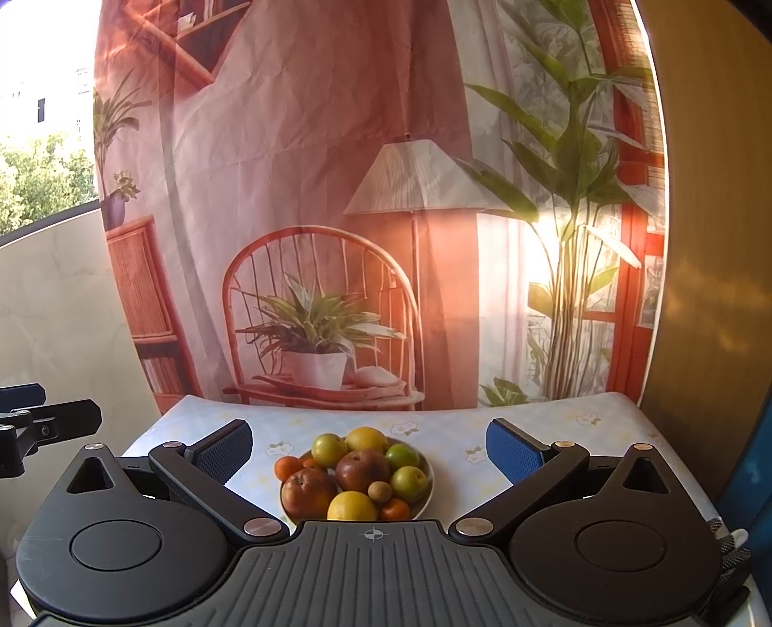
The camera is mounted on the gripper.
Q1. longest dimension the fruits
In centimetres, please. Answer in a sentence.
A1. The object referred to as the fruits is roughly 6.7 cm long.

